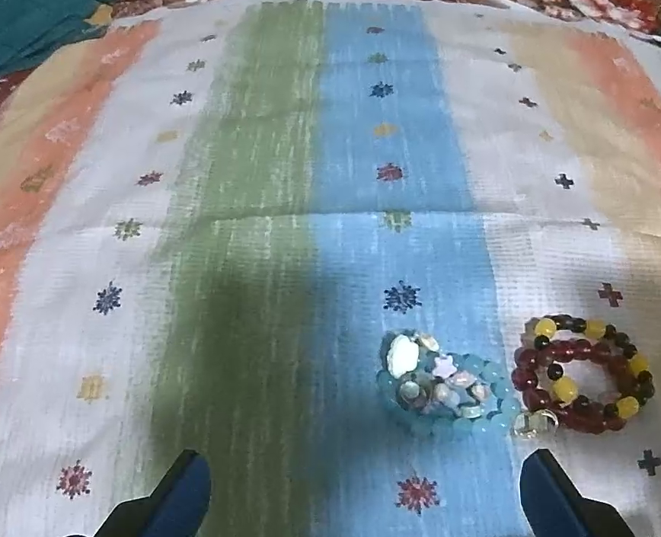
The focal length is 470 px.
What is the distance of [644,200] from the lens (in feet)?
1.082

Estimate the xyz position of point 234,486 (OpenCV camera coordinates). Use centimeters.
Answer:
(-5.0, 10.6, 21.1)

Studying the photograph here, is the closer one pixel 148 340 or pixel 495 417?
pixel 495 417

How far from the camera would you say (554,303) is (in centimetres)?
27.1

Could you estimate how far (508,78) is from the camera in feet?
1.431

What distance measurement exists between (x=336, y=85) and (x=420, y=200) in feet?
0.547

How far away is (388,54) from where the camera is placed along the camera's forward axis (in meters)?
0.458

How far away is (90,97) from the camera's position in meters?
0.438

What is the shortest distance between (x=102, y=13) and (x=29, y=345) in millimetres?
568

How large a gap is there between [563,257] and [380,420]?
0.557 feet

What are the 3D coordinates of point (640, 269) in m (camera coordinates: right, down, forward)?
(0.223, -0.007, 0.286)

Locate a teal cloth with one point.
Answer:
(5, 15)

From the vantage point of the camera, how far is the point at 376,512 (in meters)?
0.205

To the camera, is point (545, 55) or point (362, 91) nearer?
point (362, 91)

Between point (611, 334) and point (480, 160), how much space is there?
0.170 meters

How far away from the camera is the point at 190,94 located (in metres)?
0.422

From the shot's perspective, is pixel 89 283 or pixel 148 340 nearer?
pixel 148 340

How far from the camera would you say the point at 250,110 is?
0.400m
